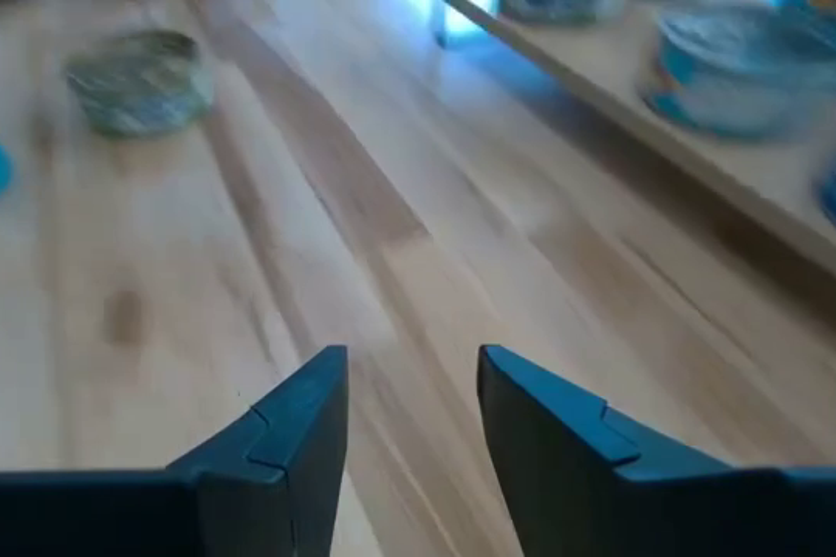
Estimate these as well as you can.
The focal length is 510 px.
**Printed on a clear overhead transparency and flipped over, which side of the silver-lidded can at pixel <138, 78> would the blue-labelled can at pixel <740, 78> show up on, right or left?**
left

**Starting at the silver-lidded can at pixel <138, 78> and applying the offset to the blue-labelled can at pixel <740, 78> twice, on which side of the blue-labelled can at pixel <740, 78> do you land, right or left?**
right

